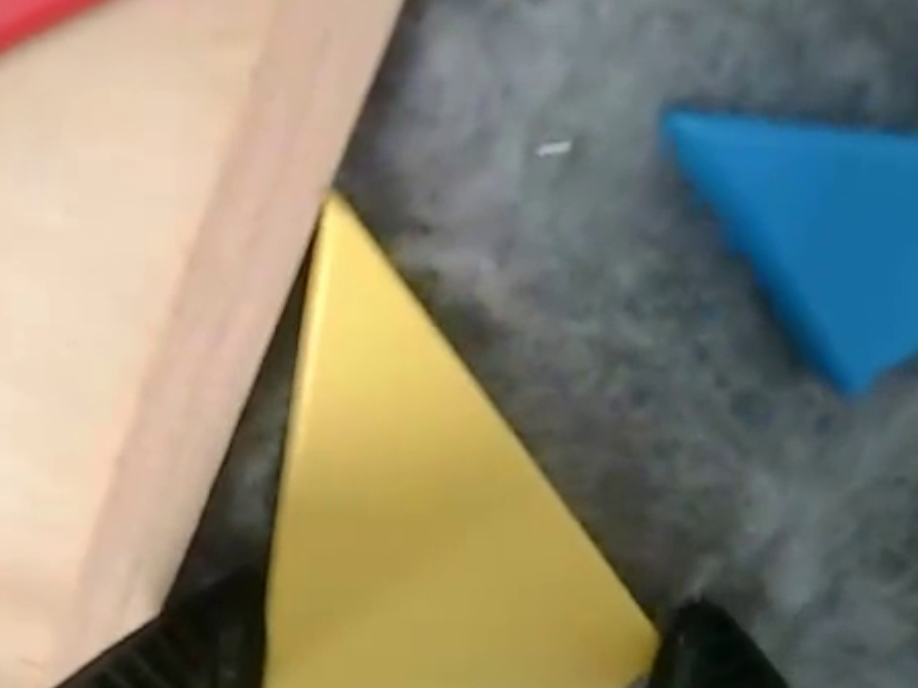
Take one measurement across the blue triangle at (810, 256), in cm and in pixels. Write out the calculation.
Actual size ≈ 2.3 cm
Edges: (802, 350), (821, 127)
Size in pixels = sqrt((821 - 802)^2 + (350 - 127)^2) = 224 px
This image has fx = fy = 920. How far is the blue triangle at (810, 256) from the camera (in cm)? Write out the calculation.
Distance = focal length * actual size / size in pixels = 920 * 2.3 / 224 = 9.4 cm
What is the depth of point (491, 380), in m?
0.10
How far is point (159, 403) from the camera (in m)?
0.10
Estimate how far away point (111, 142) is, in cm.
9.2
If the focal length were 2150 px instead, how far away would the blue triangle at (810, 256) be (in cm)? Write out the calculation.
Distance = focal length * actual size / size in pixels = 2150 * 2.3 / 224 = 22.1 cm
